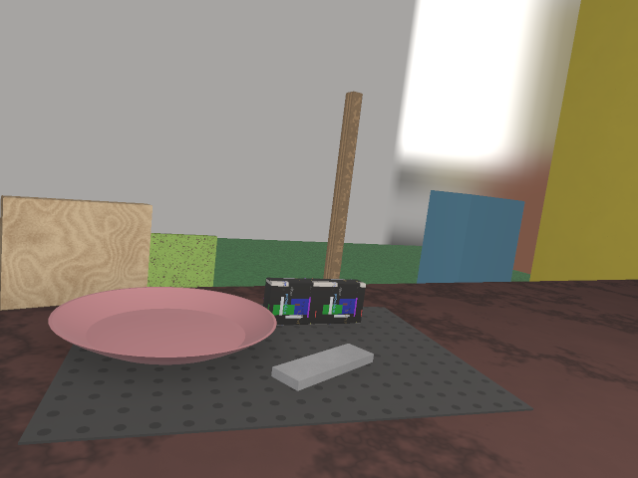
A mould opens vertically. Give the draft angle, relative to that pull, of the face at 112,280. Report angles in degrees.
0

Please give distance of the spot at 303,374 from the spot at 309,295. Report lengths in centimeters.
15

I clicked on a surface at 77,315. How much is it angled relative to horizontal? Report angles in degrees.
32

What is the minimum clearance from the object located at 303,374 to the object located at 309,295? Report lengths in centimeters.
8

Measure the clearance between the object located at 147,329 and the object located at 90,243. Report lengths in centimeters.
3

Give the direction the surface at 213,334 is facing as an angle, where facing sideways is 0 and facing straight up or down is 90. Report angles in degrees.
90

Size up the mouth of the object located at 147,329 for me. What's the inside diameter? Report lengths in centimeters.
19

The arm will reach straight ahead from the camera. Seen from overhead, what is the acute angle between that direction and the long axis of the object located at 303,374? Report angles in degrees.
41

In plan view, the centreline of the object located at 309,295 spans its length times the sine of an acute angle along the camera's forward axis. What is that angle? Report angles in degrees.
24

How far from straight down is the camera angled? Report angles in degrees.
83

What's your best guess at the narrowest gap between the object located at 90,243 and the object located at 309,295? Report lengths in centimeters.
14

